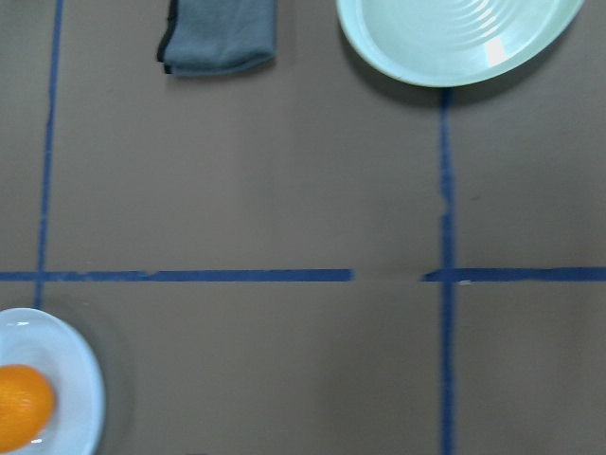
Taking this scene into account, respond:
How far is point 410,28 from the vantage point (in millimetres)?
356

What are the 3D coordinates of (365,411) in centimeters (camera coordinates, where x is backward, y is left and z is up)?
(-34.1, -4.8, -14.5)

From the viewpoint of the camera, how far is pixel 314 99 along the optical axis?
38.1cm

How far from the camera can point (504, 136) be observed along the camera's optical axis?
1.090 feet

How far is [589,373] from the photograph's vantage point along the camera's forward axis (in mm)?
300

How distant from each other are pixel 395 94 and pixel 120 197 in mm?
276

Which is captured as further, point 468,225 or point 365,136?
point 365,136

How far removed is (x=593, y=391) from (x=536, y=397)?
0.036m

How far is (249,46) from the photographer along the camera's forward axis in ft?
1.287

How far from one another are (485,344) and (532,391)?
0.043m

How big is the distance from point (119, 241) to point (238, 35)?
8.79 inches

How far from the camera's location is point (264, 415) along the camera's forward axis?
1.197 feet

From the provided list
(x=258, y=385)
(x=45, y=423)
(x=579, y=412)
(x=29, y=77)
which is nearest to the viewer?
(x=579, y=412)

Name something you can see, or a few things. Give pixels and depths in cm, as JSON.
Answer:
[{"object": "orange", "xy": [19, 408], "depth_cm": 38.4}]

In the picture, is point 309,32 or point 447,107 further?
point 309,32

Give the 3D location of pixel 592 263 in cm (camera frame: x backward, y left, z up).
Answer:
(-30.7, -20.2, -2.6)

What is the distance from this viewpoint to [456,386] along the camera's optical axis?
0.324 m

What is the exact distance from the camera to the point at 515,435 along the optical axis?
30.9 centimetres
